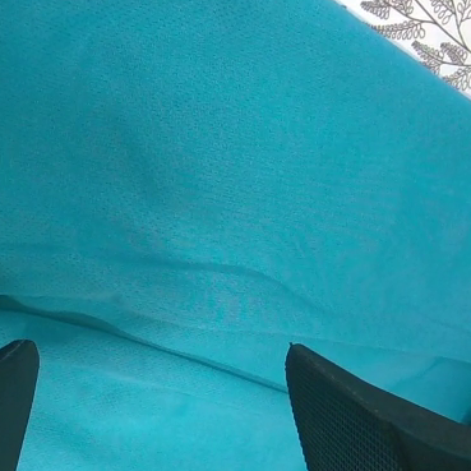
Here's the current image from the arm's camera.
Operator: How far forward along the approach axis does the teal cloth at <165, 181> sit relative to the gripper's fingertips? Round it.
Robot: 6 cm
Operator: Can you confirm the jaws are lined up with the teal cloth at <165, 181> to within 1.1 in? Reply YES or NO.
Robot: YES
